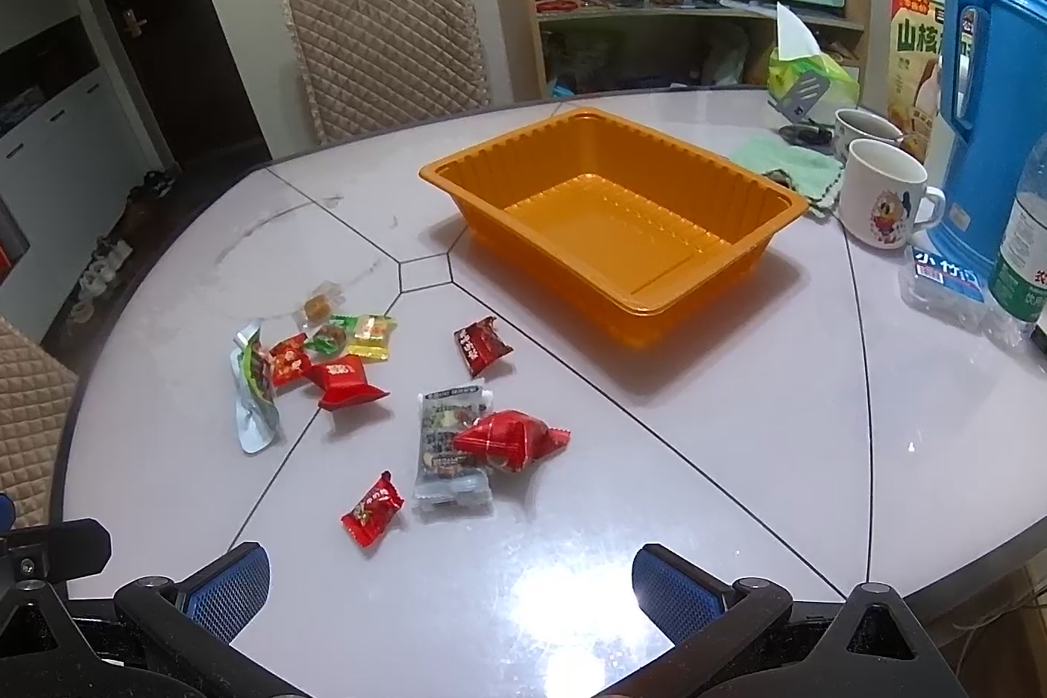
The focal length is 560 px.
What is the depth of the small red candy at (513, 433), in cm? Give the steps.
Actual size ~ 3.4 cm
Edge pixels: (499, 468), (522, 413)
Size in pixels = sqrt((522 - 499)**2 + (468 - 413)**2) = 60 px
Depth = focal length * actual size / size in pixels = 560 * 3.4 / 60 = 31.7 cm
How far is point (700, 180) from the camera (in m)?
0.430
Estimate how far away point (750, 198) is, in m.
0.394
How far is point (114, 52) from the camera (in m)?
2.182
